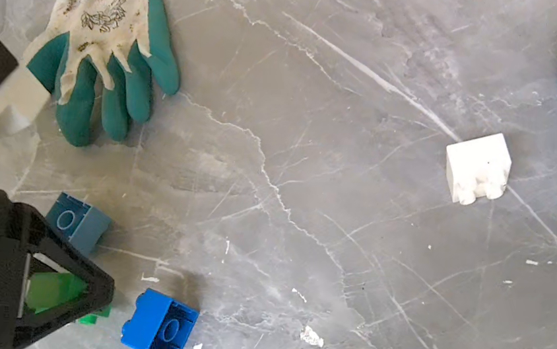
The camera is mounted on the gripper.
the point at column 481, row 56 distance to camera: 31.4 cm
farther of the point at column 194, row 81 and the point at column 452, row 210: the point at column 194, row 81
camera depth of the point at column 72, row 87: 38.5 cm
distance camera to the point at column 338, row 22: 37.0 cm
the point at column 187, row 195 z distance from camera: 33.3 cm
